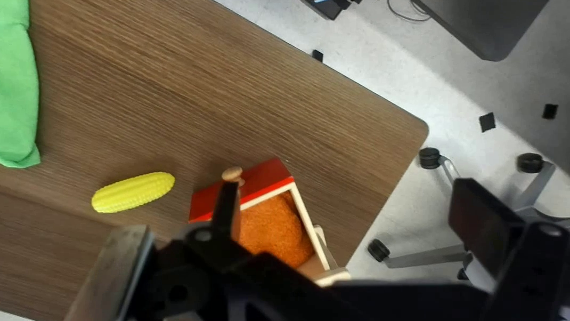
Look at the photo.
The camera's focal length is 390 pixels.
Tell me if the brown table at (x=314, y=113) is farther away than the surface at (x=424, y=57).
no
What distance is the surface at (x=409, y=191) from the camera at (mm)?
1449 millimetres
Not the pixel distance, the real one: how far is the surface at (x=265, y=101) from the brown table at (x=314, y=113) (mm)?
61 millimetres
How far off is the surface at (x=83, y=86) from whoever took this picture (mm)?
423 millimetres
